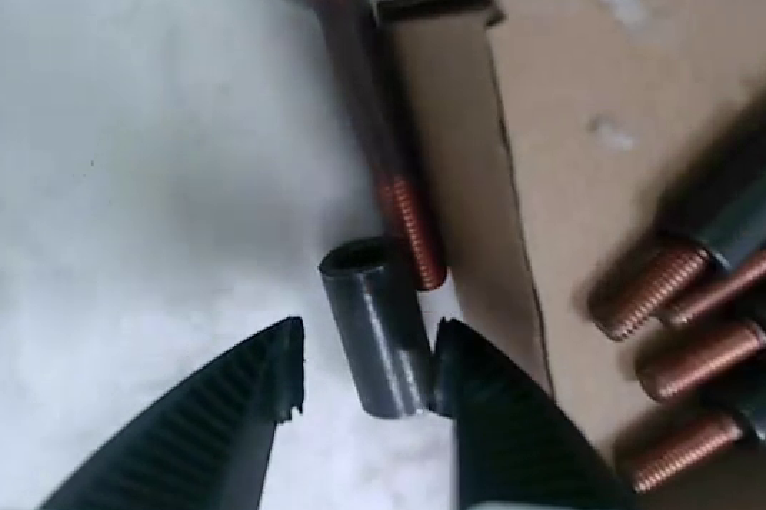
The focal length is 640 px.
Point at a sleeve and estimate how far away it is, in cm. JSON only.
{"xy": [382, 330], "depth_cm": 12.7}
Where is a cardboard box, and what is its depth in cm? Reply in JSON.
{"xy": [612, 73], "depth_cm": 14.1}
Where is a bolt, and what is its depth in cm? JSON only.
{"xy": [360, 87], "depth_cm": 12.1}
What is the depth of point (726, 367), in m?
0.16
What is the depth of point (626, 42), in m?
0.14
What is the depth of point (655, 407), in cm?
16.9
